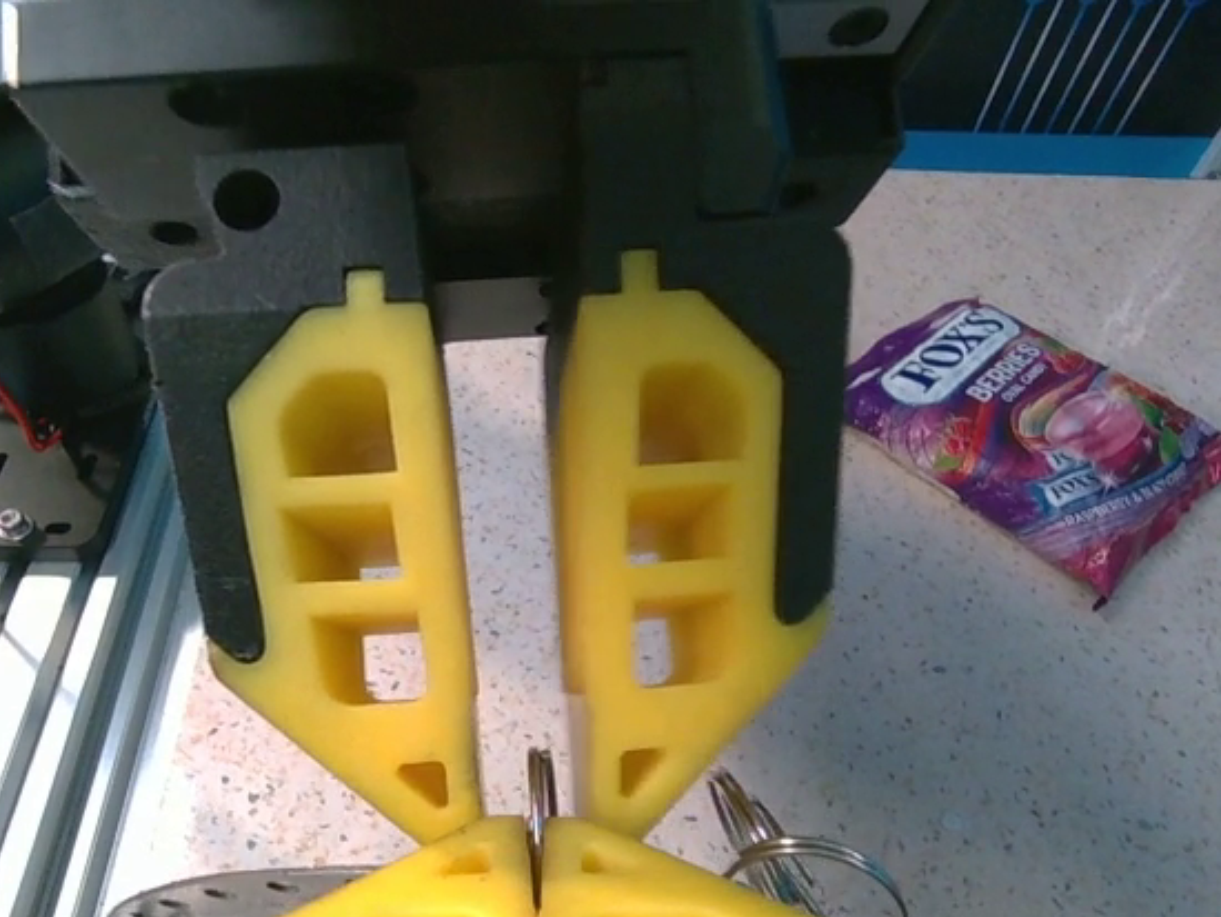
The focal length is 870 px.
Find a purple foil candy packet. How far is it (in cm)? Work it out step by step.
Pixel: (1073, 456)
Edges: (889, 336), (1175, 523)
Size in pixels = sqrt((1175 - 889)^2 + (523 - 336)^2) = 342 px
Physical size ≈ 16.1 cm
Distance = focal length * physical size / size in pixels = 870 * 16.1 / 342 = 41.0 cm
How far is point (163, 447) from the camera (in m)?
0.408
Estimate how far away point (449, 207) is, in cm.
10.1
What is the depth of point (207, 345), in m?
0.082
